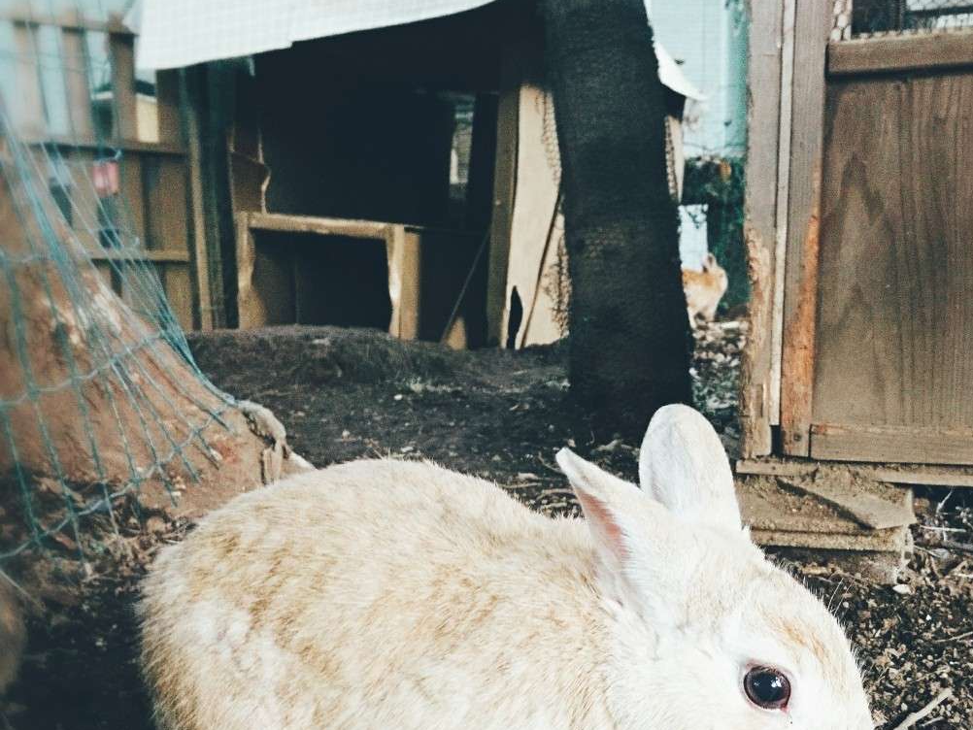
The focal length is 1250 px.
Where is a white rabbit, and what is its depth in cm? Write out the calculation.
Position in the image: (498, 698)
Edge pixels: (155, 698), (859, 698)
Apparent size = 859 - 155 = 704 px
Real size ≈ 29.7 cm
Depth = focal length * real size / apparent size = 1250 * 29.7 / 704 = 52.7 cm
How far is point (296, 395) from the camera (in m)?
0.76
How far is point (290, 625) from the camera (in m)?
0.53
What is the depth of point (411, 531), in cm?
56.3
